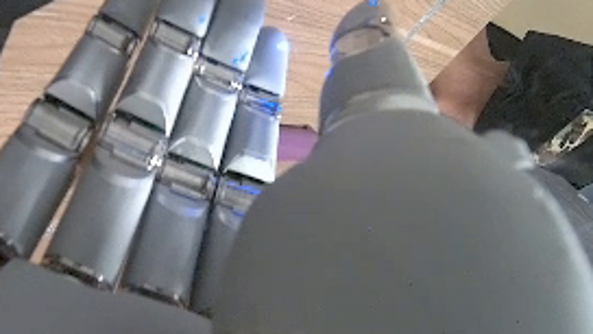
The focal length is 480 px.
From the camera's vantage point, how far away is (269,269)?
0.062 metres

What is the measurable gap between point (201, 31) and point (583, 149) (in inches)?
46.61

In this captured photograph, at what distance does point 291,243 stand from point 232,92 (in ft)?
0.207

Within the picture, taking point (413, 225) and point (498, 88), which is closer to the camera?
point (413, 225)

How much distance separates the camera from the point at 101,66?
0.106 metres

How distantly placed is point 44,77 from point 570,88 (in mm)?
1133

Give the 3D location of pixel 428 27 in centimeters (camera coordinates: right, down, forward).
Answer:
(14.8, -15.3, 62.9)

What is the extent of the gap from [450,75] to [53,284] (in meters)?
1.255

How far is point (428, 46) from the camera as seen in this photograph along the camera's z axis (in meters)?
0.684

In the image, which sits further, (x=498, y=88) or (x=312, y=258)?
(x=498, y=88)

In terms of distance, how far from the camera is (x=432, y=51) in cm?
70.9

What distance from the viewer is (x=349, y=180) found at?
0.065 m

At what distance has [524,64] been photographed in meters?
1.203

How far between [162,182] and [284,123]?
17.85 inches

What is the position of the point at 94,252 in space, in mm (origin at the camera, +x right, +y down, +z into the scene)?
(-40, 15, 88)

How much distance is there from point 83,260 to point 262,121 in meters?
0.053

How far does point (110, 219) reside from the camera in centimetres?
9.2

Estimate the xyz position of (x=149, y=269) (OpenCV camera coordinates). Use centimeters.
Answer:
(-3.0, 1.9, 9.4)

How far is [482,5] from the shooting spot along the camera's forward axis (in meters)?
0.696

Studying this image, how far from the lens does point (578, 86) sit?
115.3 centimetres
